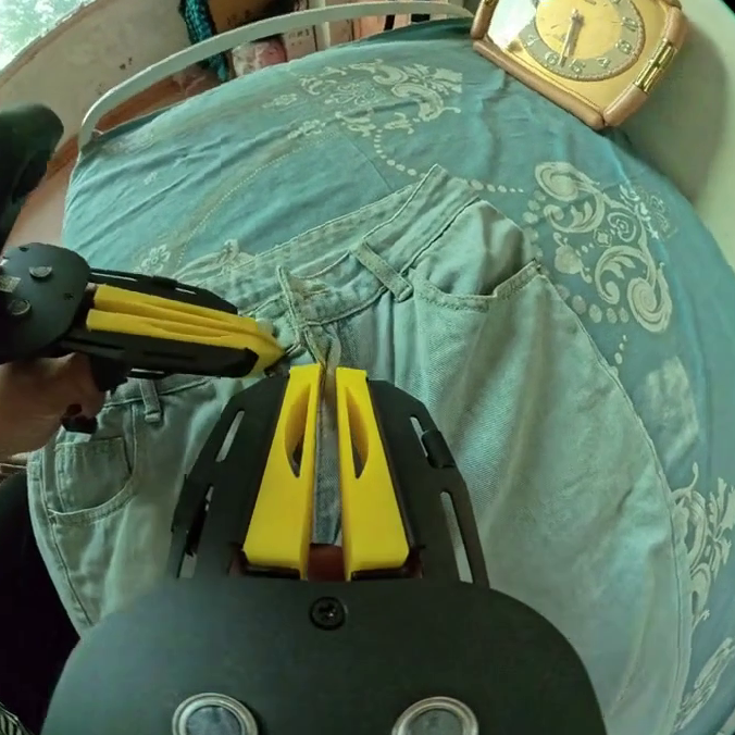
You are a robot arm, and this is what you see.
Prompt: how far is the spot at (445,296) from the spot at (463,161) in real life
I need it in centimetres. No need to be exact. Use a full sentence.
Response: A straight line from the spot at (463,161) to the spot at (445,296) would be 24 cm long.

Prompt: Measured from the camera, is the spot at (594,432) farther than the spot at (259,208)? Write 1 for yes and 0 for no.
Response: 0

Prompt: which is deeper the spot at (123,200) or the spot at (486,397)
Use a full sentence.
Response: Between the spot at (123,200) and the spot at (486,397), the greater distance from the camera belongs to the spot at (123,200).

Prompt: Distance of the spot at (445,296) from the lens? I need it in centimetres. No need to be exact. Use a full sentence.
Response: The spot at (445,296) is at a depth of 23 cm.

